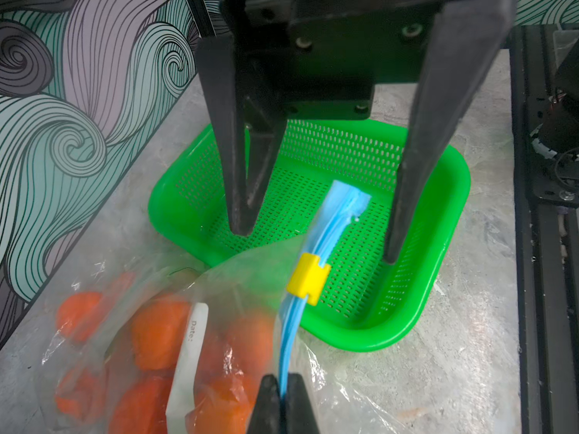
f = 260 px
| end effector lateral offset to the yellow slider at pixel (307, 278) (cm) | right 0.9 |
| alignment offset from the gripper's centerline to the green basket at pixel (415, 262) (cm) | right 14.2, down 5.7 |
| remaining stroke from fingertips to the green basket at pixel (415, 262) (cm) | 16.7 |
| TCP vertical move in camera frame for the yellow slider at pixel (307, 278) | up |
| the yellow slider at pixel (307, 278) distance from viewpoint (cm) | 8.1 |
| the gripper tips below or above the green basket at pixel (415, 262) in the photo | below |
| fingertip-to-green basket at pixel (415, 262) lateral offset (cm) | right 14.2 |
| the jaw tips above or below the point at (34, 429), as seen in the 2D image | above |
